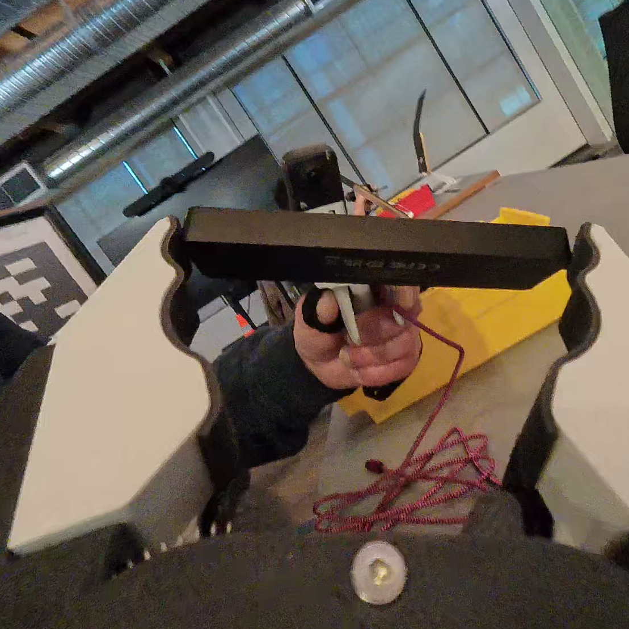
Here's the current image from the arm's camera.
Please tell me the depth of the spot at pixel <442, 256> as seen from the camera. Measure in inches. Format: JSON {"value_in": 4.7}
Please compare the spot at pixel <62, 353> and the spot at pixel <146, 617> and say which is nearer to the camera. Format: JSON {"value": "spot at pixel <146, 617>"}
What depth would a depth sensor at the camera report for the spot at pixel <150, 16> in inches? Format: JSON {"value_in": 123.2}
